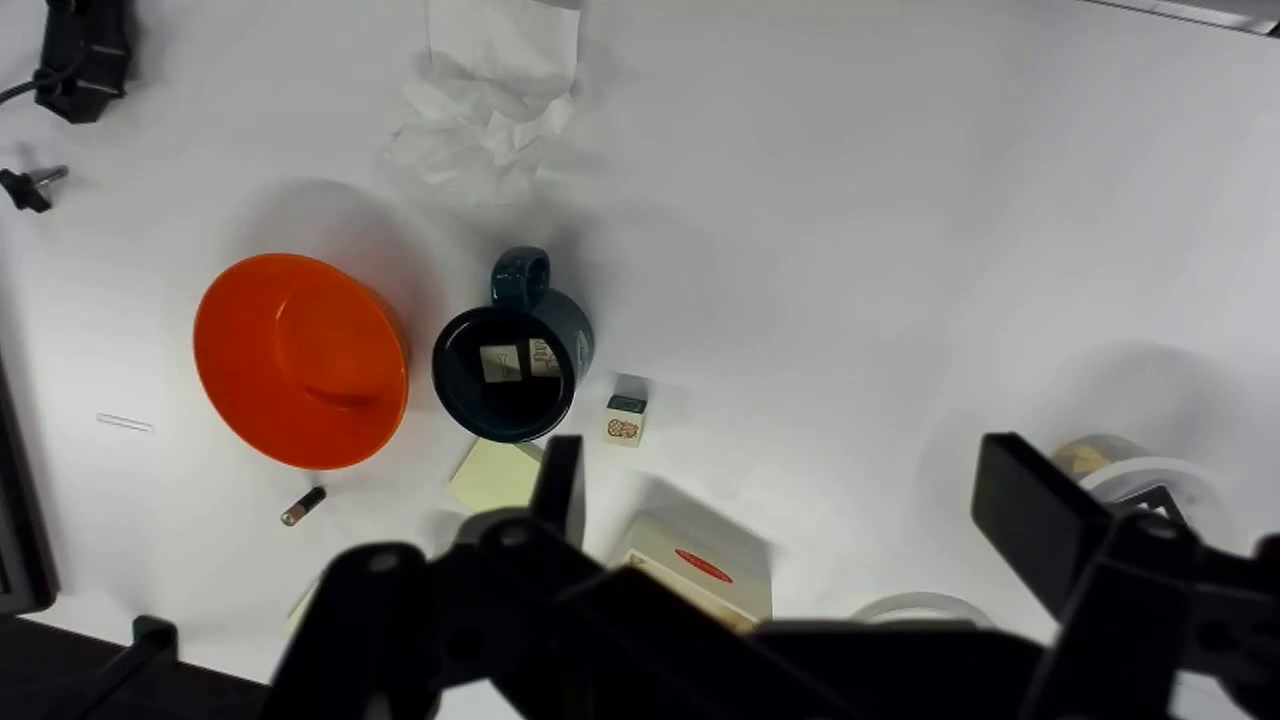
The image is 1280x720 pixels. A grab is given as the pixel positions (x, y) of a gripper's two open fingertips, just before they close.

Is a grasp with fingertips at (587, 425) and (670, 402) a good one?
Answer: No

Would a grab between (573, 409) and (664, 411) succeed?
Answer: No

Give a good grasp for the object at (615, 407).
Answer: [[626, 454], [638, 378]]

